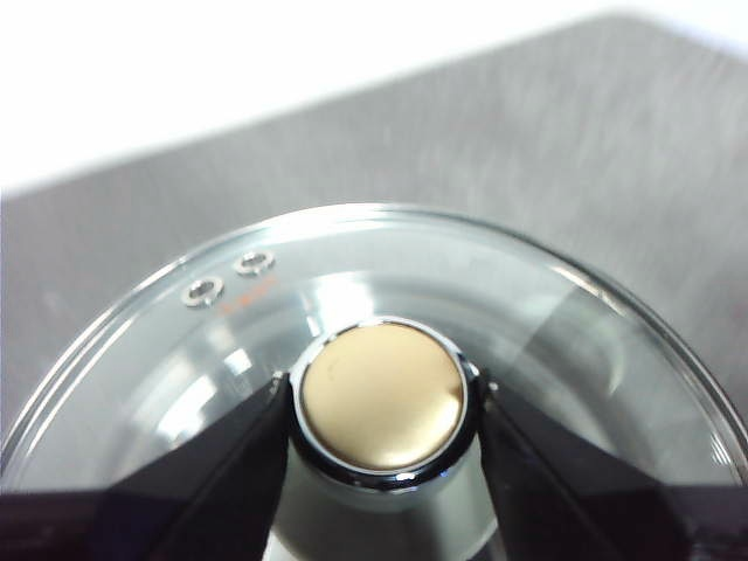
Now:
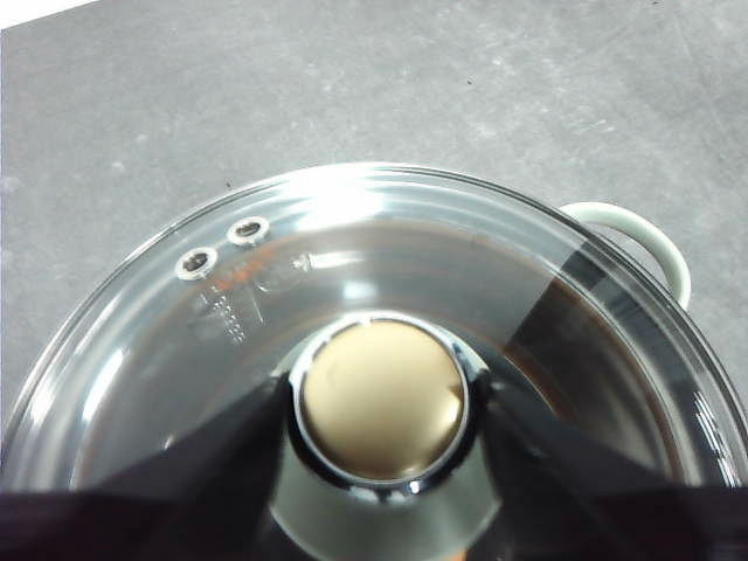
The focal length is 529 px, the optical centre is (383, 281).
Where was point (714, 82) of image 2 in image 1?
[656, 207]
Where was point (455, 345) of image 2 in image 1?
moved
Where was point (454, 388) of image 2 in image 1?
moved
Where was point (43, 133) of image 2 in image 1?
[84, 260]
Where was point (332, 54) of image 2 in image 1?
[332, 191]
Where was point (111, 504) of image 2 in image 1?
on the gripper
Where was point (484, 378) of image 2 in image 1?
on the gripper
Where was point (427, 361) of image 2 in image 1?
moved
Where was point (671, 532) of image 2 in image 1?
on the gripper
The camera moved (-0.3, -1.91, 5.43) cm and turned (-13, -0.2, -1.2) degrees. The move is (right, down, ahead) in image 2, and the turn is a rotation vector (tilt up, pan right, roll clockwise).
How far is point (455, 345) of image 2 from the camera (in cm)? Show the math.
Same point in image 1: it moved, so can't triangulate
Estimated depth ~ 12.3 cm
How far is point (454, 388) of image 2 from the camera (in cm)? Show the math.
Same point in image 1: it moved, so can't triangulate
Estimated depth ~ 11.7 cm
